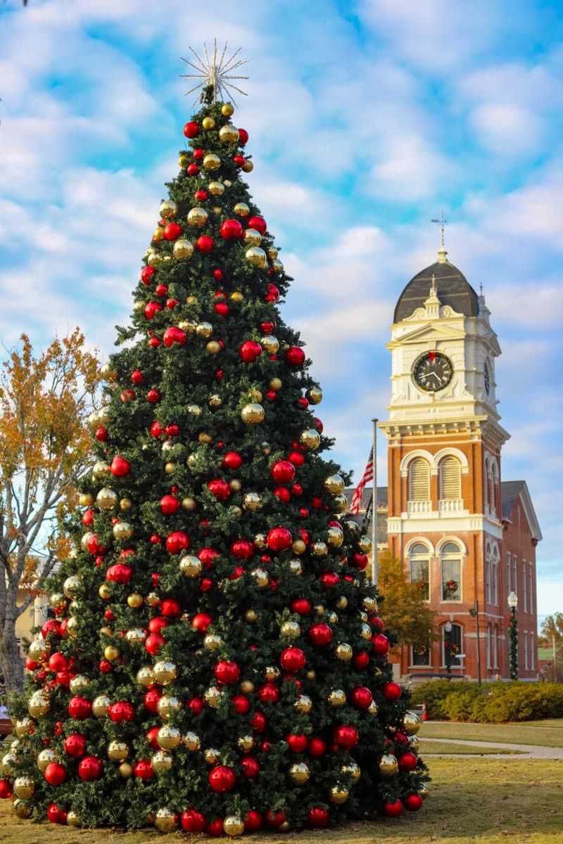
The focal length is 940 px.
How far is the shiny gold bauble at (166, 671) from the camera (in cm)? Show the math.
Edge pixels: (164, 660), (164, 685)
True size ≈ 20.7 cm
Size in the image = 685 − 660 = 25 px
Depth = focal length × true size ÷ size in the image = 940 × 20.7 ÷ 25 = 778.3 cm
